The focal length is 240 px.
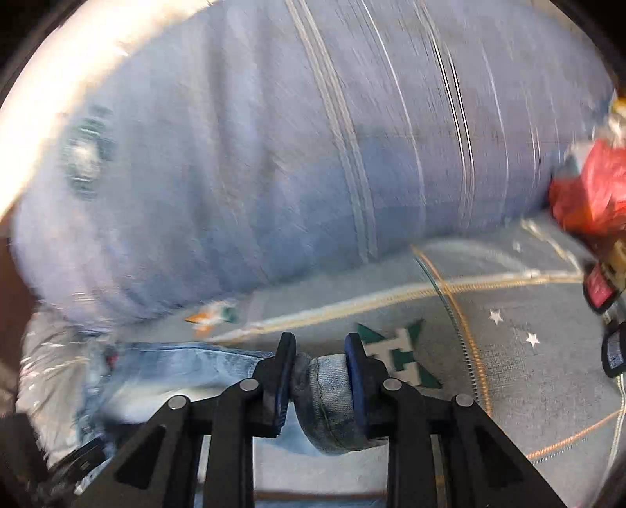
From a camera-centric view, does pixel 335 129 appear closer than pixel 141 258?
Yes

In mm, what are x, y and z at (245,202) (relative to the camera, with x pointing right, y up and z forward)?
(-92, 91, 295)

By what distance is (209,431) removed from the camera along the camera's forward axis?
61mm

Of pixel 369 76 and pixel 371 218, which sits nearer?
pixel 369 76

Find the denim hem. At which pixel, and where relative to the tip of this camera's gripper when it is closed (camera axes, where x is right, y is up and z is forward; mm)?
(329,387), offset (5, -14, -32)

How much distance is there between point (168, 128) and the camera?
0.23 m

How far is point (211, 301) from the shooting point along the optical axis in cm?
39.2

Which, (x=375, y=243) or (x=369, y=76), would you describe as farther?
(x=375, y=243)

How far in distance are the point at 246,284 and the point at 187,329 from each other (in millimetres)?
131

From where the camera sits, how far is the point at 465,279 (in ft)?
0.87

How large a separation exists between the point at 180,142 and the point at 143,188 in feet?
0.30

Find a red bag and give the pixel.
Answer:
[591,195]

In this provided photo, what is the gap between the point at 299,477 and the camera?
17.8 cm

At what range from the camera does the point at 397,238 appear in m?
0.34

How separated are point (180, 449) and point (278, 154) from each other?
28.9 cm

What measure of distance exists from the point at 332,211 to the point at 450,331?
20.8cm

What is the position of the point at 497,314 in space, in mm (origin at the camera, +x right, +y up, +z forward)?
(215, -50, 223)

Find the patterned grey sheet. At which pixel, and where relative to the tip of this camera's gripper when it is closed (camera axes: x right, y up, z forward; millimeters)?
(509, 332), offset (221, -33, 75)

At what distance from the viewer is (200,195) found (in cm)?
28.4

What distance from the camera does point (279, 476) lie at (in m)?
0.18
